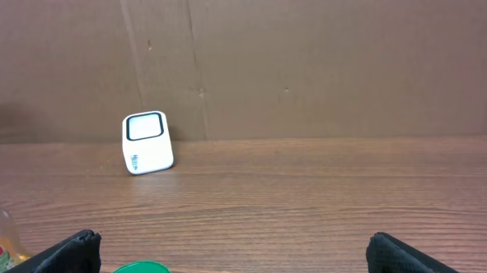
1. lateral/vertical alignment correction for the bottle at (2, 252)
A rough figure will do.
205mm to the left, 105mm down.
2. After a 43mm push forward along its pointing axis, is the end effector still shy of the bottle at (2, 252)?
Yes.
